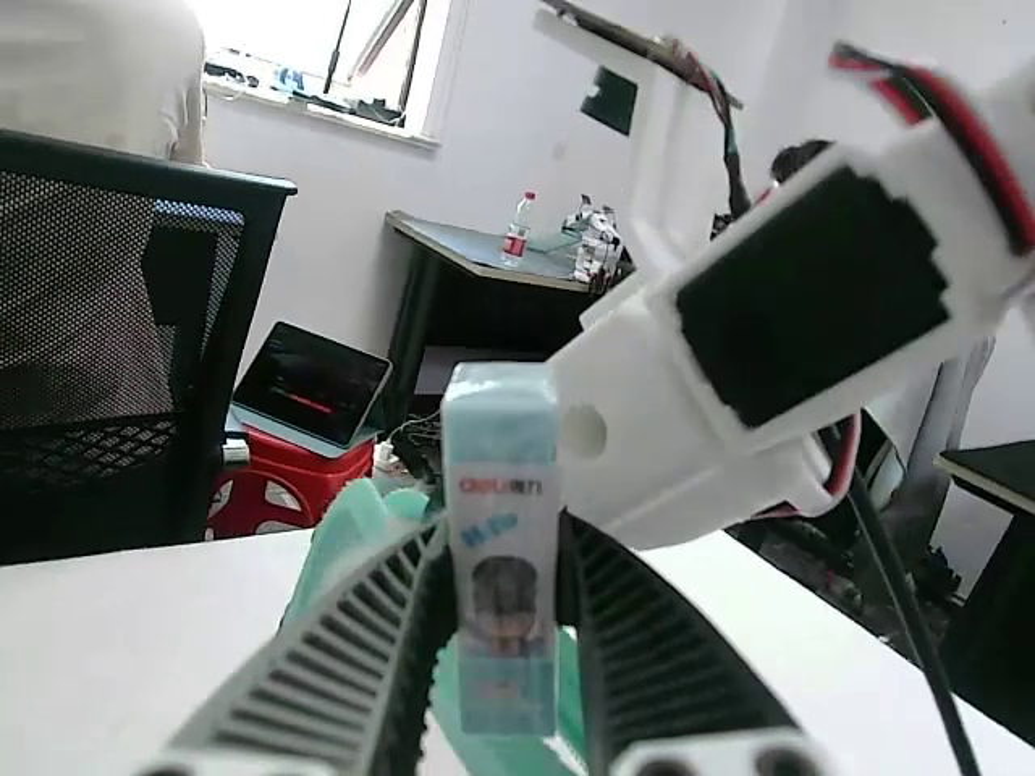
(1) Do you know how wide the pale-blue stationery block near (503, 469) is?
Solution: 1.7 cm
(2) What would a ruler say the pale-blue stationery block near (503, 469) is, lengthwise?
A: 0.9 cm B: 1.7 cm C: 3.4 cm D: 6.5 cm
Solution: D
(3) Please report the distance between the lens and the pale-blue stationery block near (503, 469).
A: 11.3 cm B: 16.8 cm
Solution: A
